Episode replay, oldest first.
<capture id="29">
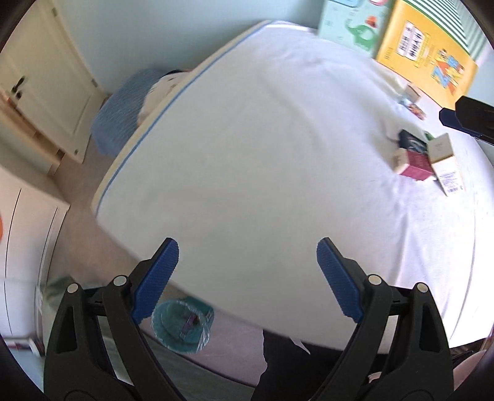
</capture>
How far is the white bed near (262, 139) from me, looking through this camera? Roughly 240 millimeters.
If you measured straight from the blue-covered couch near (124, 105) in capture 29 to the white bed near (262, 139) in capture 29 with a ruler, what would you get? Roughly 797 millimeters.
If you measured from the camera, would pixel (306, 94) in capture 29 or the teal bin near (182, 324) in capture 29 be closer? Pixel (306, 94) in capture 29.
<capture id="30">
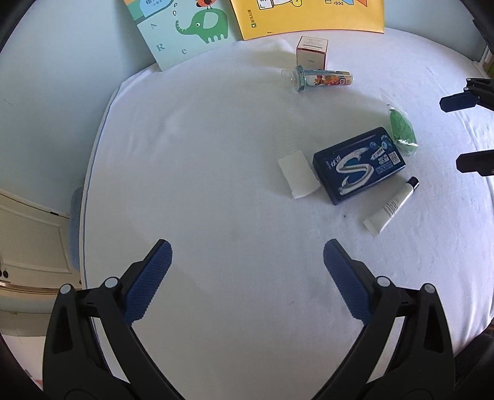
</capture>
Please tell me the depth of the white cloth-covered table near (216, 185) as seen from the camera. Roughly 200 millimeters.
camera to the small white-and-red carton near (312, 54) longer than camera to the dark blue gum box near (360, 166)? Yes.
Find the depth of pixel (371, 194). Roughly 161 millimeters.
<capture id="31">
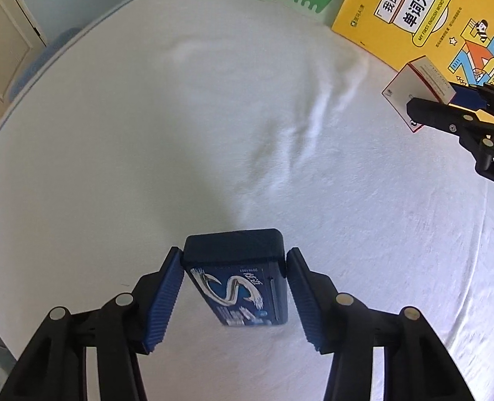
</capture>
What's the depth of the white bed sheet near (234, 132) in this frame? Roughly 214 millimeters.
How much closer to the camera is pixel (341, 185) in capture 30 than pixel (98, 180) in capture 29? 885 millimeters.
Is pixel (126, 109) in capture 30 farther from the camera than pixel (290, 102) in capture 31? Yes.
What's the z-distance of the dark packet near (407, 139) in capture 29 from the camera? Roughly 224 millimeters.
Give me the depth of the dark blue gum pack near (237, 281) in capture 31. Roughly 116 millimeters.
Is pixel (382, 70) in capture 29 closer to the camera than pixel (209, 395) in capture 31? No.
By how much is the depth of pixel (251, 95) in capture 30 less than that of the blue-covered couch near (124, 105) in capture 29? 439 millimeters.
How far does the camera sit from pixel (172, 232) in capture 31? Roughly 188 millimeters.
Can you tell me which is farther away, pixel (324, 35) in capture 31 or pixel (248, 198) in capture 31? Pixel (324, 35) in capture 31.
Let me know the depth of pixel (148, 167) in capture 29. Roughly 228 millimeters.
